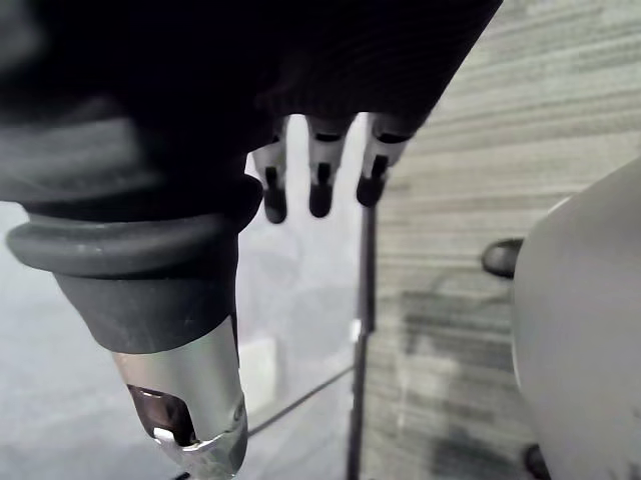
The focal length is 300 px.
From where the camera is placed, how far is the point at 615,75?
1.419ft

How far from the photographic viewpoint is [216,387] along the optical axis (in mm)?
80

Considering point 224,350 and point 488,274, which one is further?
point 488,274

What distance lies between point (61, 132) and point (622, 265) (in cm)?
18.1

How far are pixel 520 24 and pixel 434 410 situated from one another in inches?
27.32

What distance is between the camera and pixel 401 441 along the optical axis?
1.954ft

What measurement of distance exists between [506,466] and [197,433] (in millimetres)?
639

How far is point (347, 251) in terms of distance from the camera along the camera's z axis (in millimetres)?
546

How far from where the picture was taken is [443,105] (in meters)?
0.56

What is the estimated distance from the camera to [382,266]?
0.62 meters

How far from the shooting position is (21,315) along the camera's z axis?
0.18 m

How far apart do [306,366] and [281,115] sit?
1.445 feet

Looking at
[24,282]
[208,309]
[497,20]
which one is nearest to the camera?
[208,309]

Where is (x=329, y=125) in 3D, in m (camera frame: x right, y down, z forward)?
(0.006, -0.046, 0.111)

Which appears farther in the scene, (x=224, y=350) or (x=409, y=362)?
(x=409, y=362)

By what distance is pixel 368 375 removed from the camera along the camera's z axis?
63.3 cm

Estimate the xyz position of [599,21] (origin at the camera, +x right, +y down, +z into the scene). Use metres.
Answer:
(0.441, -0.350, 0.441)

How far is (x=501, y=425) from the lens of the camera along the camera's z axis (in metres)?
0.51

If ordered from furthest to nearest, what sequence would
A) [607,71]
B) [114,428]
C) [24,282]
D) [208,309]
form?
1. [607,71]
2. [114,428]
3. [24,282]
4. [208,309]

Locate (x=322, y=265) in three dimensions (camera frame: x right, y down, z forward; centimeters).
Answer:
(1.7, 2.4, 47.5)

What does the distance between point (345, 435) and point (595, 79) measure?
736mm

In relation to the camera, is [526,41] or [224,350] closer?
[224,350]

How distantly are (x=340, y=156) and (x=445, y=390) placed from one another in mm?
563
